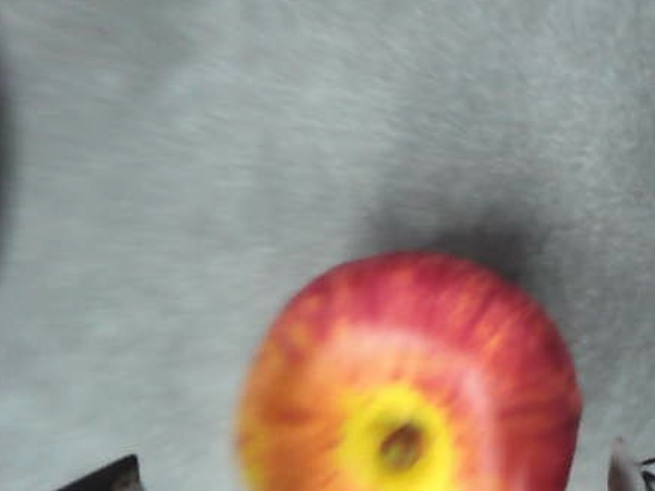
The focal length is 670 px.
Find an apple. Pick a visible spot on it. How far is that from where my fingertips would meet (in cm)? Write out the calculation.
Where the fingertips would meet: pixel (382, 475), depth ≈ 13.4 cm
Apple: pixel (409, 408), depth ≈ 12.7 cm
Forward = object depth − fingertip depth = 12.7 − 13.4 = -0.7 cm
Right of the fingertips ≈ 0.5 cm
Down from the fingertips ≈ -1.4 cm
Straight-line distance = √(forward² + right² + down²) = √((-0.7)² + 0.5² + (-1.4)²) = 1.6 cm
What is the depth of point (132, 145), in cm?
20.9
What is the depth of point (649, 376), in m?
0.18
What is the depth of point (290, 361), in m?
0.13
